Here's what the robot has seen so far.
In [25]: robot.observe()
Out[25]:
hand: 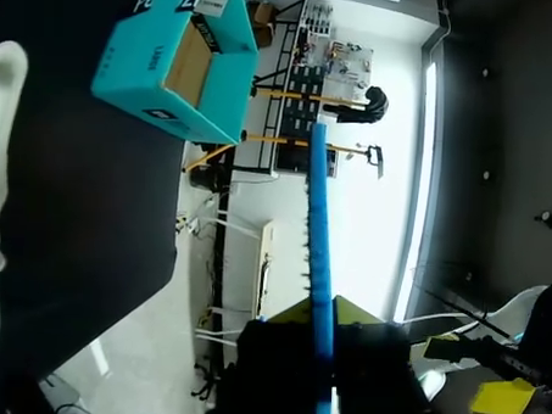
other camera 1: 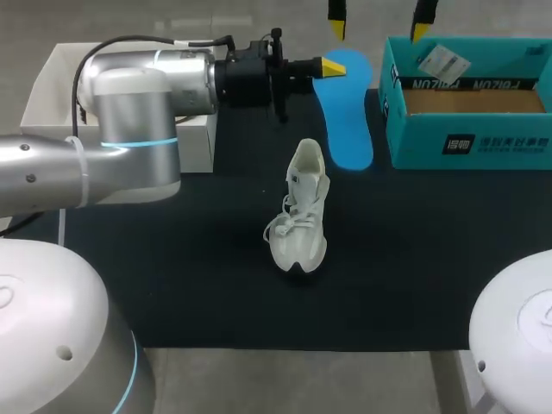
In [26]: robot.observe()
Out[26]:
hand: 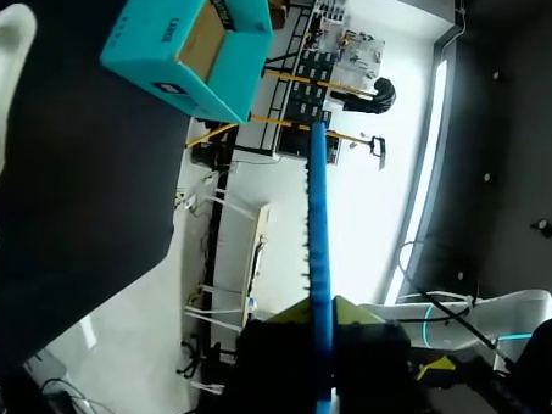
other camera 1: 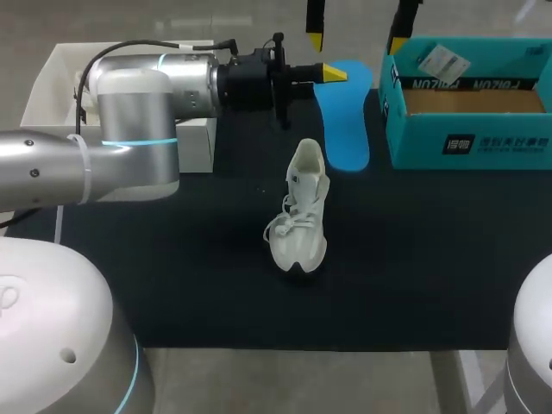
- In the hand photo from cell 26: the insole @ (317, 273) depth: 8 cm
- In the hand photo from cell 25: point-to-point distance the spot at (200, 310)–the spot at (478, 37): 534 cm
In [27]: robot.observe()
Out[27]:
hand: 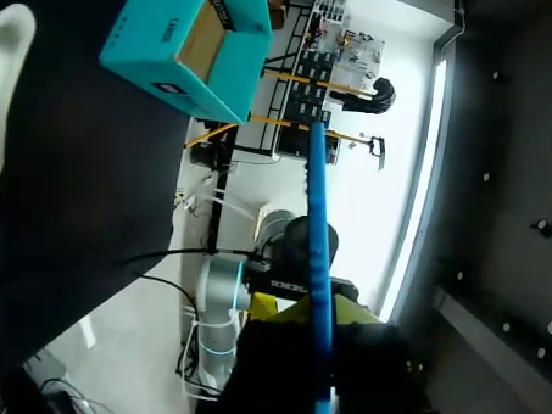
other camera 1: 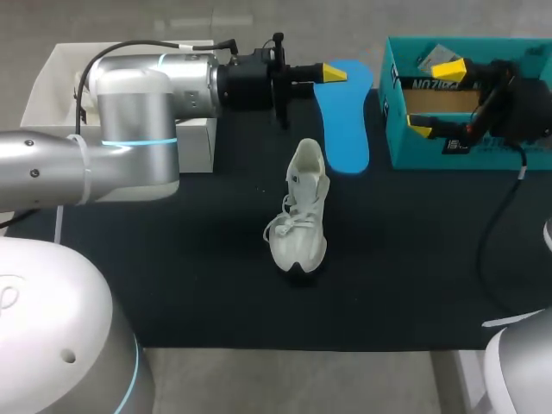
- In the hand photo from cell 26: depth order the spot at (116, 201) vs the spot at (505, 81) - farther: The spot at (505, 81)
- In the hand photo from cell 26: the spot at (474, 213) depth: 262 cm
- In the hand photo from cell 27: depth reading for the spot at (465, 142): 266 cm
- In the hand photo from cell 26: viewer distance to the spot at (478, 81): 245 cm
